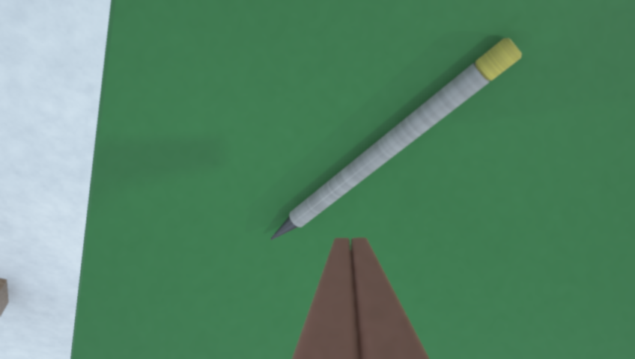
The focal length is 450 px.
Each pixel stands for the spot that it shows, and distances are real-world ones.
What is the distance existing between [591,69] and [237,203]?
0.498 ft

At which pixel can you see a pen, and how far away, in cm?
(406, 132), 17.2 cm

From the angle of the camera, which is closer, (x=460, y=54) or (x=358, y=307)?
(x=358, y=307)

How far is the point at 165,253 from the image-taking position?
0.767ft

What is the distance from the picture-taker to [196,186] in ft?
0.661

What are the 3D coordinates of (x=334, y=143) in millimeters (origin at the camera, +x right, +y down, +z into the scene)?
(7, -15, 185)

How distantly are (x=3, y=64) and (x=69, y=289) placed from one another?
106.6cm

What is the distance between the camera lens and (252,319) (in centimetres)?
27.8

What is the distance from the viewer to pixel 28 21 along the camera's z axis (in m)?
1.120

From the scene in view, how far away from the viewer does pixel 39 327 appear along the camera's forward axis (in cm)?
211.6

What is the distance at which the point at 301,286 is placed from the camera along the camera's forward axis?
0.254 meters

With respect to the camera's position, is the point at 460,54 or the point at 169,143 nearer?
the point at 460,54

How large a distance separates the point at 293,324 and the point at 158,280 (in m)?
0.087

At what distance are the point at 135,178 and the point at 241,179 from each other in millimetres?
46

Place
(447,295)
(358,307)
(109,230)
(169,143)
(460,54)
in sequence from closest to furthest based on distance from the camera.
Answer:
1. (358,307)
2. (460,54)
3. (169,143)
4. (109,230)
5. (447,295)

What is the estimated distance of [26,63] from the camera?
1.198 m

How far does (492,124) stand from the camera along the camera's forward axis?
17.9cm

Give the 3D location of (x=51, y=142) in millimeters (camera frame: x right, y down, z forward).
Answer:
(-808, -112, 1376)
